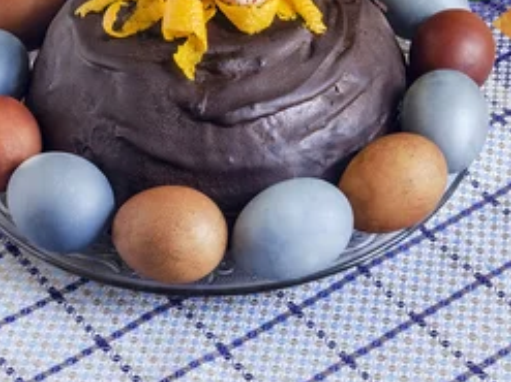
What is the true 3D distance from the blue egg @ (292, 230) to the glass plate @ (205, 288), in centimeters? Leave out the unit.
5.5
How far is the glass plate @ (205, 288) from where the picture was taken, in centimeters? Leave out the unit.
115.1
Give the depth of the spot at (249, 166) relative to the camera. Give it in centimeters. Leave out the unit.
115.2
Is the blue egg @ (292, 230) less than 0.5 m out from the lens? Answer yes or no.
no
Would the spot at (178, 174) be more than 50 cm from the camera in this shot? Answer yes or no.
yes
